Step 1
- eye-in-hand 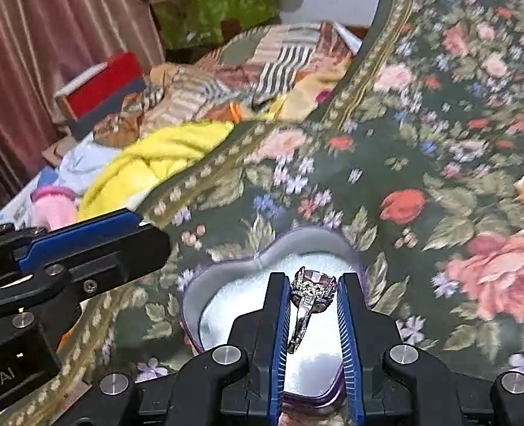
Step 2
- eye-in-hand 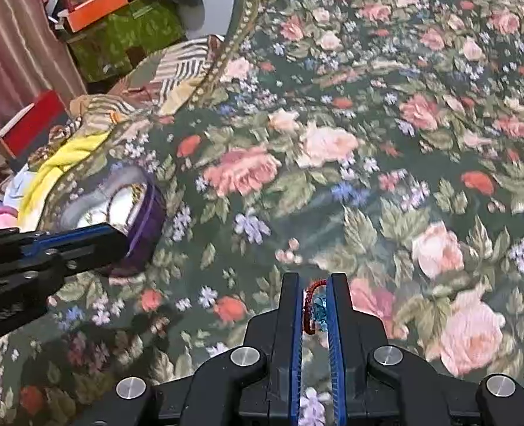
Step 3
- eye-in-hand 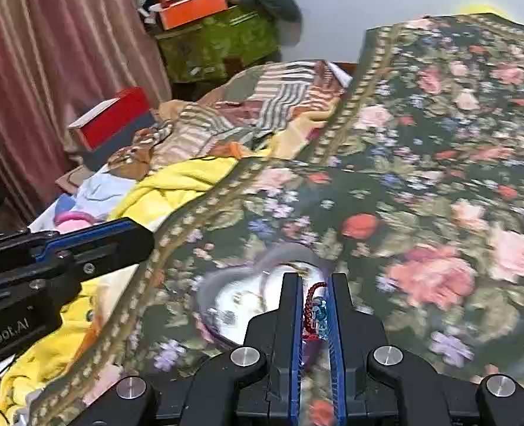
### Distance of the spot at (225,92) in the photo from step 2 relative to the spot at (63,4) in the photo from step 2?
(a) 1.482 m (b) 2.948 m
a

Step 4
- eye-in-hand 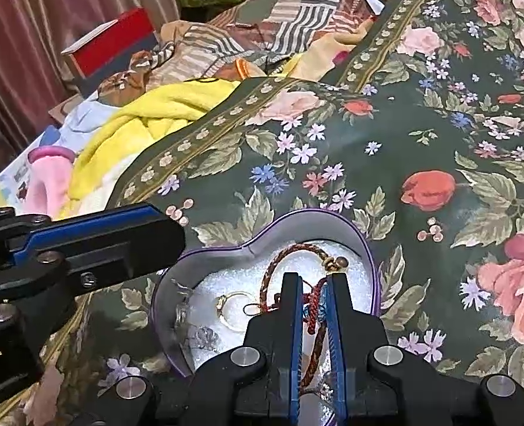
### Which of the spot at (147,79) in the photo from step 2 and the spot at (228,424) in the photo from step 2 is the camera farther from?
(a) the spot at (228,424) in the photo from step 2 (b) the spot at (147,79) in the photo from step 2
b

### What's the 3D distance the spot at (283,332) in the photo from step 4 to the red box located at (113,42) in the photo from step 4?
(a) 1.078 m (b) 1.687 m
a

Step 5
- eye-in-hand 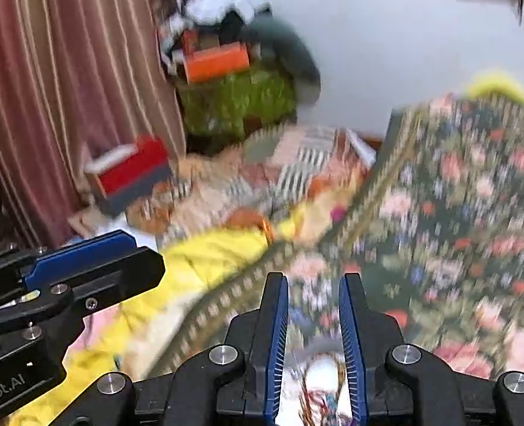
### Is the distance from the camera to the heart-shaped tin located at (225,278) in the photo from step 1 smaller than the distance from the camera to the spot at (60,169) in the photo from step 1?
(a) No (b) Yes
b

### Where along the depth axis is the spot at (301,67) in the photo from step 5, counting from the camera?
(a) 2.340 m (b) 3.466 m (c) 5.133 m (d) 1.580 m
d

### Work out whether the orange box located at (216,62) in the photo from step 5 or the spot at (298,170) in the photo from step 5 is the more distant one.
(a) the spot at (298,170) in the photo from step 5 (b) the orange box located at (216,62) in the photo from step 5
b

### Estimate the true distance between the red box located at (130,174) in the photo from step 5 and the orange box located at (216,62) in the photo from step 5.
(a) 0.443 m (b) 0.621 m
b

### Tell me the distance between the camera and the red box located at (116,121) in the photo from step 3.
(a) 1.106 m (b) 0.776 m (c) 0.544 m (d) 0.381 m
a

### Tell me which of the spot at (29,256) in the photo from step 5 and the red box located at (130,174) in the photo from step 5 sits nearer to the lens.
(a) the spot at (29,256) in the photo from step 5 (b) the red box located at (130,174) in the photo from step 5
a

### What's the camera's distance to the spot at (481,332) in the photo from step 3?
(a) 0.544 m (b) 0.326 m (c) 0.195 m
c

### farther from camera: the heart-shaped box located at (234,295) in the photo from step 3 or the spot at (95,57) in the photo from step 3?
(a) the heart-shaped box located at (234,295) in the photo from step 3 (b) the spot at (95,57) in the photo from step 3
b

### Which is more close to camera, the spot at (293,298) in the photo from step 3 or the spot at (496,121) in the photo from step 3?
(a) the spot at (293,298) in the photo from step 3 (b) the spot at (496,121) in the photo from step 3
a

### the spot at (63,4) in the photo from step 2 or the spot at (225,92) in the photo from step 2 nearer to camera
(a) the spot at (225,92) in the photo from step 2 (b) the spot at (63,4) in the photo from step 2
a

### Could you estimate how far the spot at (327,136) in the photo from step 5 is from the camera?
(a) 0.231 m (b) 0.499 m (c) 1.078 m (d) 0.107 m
c

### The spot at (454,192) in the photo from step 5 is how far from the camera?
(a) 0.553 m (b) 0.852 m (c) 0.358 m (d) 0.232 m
a

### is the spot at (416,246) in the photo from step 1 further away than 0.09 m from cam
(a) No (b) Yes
b

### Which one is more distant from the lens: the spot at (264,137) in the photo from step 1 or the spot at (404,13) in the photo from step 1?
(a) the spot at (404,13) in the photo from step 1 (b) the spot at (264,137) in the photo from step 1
a

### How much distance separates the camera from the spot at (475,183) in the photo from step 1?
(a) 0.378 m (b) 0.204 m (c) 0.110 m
b

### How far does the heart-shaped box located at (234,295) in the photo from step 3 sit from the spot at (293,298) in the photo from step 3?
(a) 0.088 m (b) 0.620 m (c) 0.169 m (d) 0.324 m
c

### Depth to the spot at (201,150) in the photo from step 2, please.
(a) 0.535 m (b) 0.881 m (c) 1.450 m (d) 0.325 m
d

